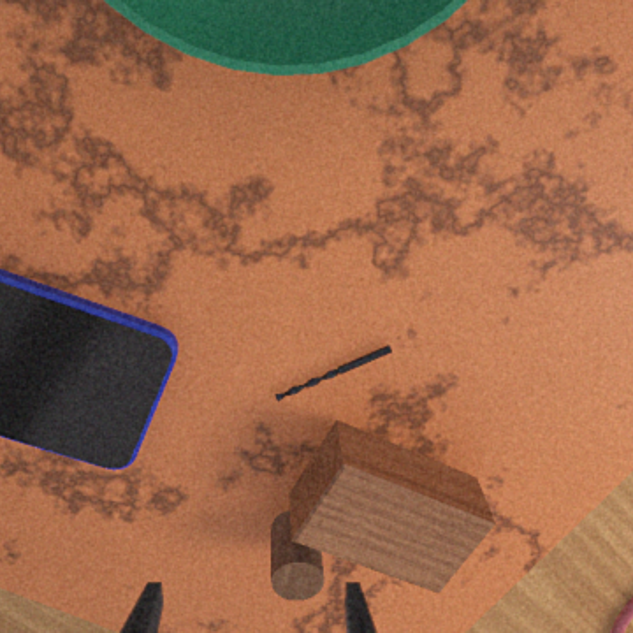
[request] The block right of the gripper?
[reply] Yes
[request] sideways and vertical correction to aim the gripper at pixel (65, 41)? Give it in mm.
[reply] 74 mm to the left; 93 mm up
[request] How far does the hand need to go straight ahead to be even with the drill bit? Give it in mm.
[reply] Approx. 167 mm
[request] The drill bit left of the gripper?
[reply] No
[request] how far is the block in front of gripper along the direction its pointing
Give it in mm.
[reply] Approx. 138 mm
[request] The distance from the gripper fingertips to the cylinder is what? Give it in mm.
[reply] Approx. 186 mm
